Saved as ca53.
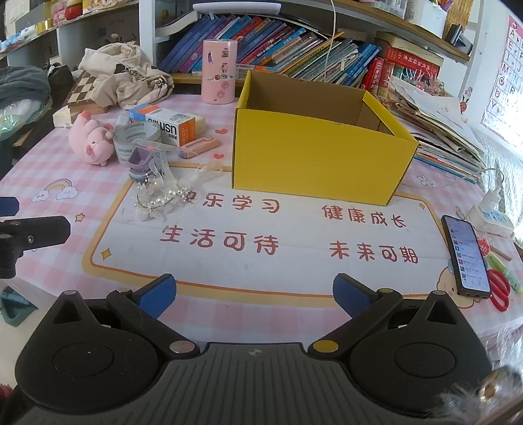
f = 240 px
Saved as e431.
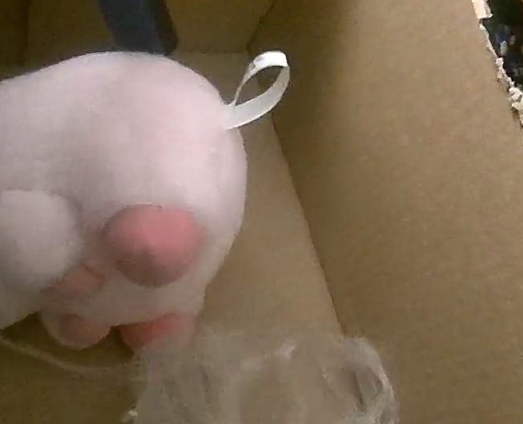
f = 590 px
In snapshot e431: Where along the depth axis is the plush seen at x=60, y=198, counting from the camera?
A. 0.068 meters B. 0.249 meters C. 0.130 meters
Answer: C. 0.130 meters
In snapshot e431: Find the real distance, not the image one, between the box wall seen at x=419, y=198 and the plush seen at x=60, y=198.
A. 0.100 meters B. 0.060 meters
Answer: A. 0.100 meters
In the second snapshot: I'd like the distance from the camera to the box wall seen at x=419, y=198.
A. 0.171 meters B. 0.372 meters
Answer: A. 0.171 meters
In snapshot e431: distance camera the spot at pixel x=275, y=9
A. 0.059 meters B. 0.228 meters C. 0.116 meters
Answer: B. 0.228 meters
